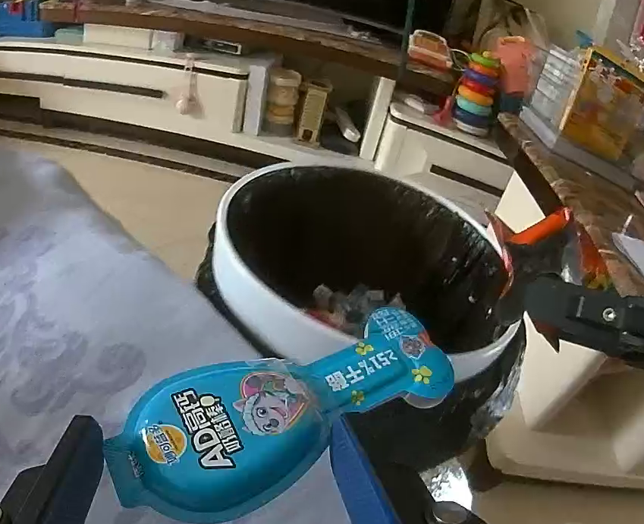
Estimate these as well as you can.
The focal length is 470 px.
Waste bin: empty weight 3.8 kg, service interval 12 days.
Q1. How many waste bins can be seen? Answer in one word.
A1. One

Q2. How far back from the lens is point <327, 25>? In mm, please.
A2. 1240 millimetres

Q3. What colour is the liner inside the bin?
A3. The liner inside the bin is black.

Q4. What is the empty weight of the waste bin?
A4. 3.8 kg

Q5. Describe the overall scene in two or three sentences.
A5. A lined waste bin with some rubbish in it stands on the floor of a room, and a spoon-shaped snack pack is in front of it near dark gripper parts. Long low cabinets run along the back, with jars and a stack of toy rings among the items on and around them. A patterned cloth surface fills the left side, and another gripper holds a crumpled wrapper on the right.

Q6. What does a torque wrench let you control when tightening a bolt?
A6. How much turning force is applied

